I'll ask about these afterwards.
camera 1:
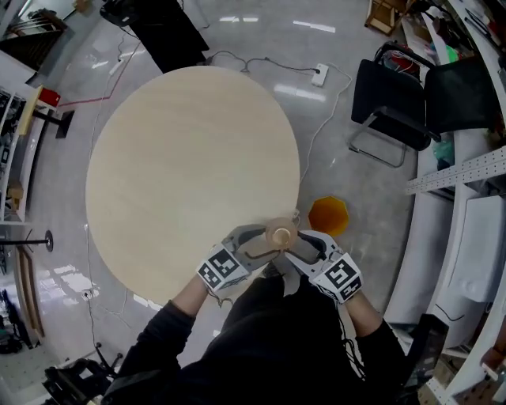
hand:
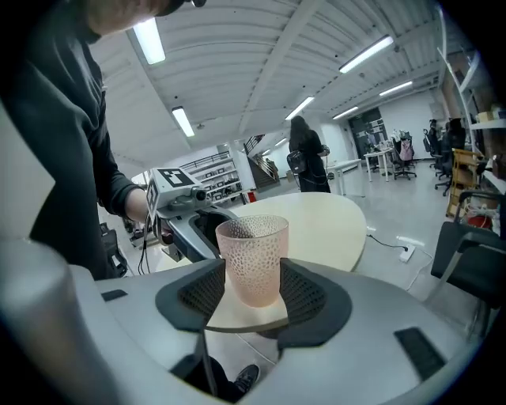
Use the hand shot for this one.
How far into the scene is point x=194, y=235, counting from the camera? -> 0.14 meters
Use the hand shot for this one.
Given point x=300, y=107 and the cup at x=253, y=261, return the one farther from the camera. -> point x=300, y=107
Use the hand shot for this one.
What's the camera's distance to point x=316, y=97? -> 2.84 meters
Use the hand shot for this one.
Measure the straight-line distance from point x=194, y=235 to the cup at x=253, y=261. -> 0.08 meters
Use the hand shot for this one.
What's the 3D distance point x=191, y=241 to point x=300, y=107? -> 3.99 meters
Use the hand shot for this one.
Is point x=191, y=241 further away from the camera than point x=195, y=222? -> no
